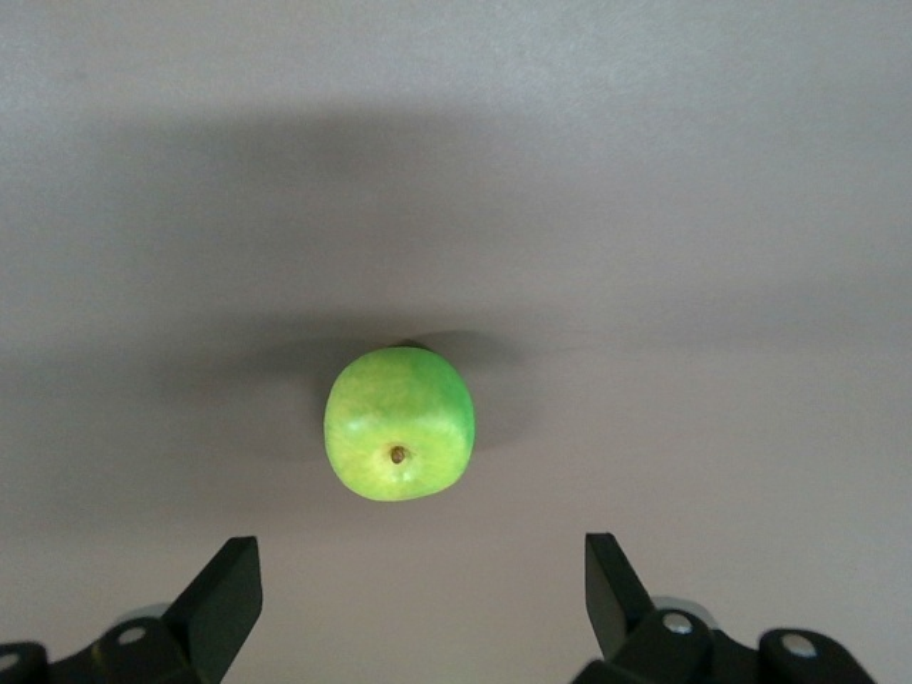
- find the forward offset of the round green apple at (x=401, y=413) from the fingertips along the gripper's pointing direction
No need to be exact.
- 10 centimeters
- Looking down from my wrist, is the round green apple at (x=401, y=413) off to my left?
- yes
